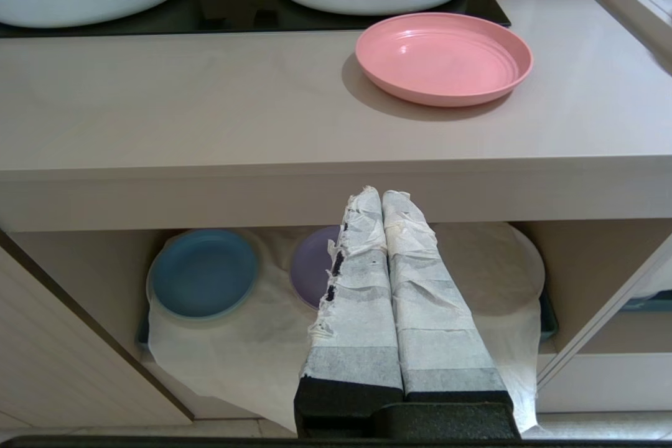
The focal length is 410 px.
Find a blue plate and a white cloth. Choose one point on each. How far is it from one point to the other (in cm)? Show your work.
Blue plate: pixel (203, 273), depth ~ 76.6 cm
White cloth: pixel (247, 349), depth ~ 70.7 cm
Offset in the image plane ~ 16.1 cm
Depth offset = 76.6 - 70.7 = 5.9 cm
Straight-line distance = sqrt(offset in the image plane**2 + depth offset**2) = sqrt(16.1**2 + 5.9**2) = 17.1 cm
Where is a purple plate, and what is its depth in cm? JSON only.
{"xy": [316, 264], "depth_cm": 77.6}
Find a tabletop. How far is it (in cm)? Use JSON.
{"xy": [198, 106], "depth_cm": 43.0}
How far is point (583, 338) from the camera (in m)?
0.696
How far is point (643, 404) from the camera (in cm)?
95.9
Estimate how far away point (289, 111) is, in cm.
41.9
